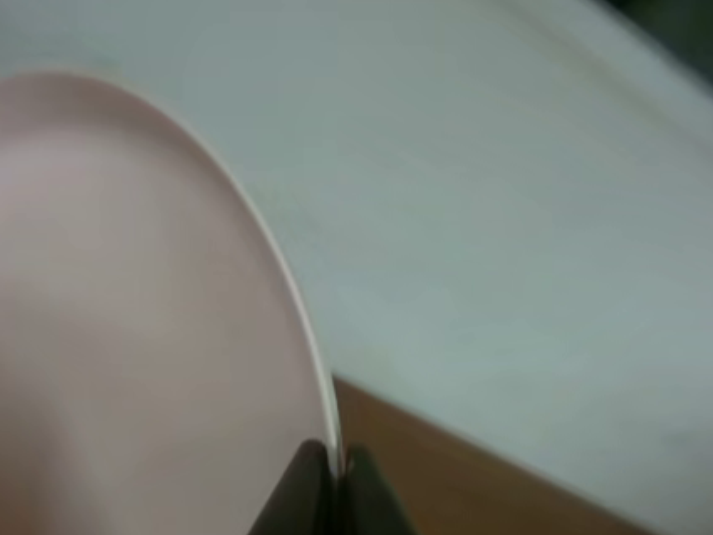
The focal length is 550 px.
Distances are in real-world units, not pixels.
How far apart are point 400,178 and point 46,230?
338 mm

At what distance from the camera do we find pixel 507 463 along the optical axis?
622mm

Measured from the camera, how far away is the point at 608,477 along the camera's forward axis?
2.104ft

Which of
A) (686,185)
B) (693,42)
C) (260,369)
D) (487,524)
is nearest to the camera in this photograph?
(260,369)

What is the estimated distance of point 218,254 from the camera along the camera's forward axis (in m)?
0.11

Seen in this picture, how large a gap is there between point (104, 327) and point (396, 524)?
0.09m

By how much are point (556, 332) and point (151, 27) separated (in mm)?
432

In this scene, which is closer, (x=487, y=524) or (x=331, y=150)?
(x=331, y=150)

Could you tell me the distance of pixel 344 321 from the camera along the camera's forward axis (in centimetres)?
53.2

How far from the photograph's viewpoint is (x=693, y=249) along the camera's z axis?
460 millimetres

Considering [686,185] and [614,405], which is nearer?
[686,185]

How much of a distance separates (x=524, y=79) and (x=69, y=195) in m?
0.35

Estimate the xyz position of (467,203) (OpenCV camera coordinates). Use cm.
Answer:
(9.0, -5.2, 45.0)

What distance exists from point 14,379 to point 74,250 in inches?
1.70

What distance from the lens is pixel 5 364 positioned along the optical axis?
0.14m

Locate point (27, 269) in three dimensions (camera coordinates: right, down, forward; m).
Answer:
(-0.082, 0.000, 0.132)

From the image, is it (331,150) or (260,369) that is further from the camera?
(331,150)

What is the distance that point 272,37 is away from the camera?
38.5cm

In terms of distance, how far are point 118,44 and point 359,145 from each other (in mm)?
194

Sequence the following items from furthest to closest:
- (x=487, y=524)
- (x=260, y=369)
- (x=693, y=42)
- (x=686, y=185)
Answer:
(x=487, y=524) > (x=686, y=185) > (x=693, y=42) > (x=260, y=369)

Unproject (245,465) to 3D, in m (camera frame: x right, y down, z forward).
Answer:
(-0.024, 0.043, 0.118)

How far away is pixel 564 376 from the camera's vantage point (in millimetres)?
554

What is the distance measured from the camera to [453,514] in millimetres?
523
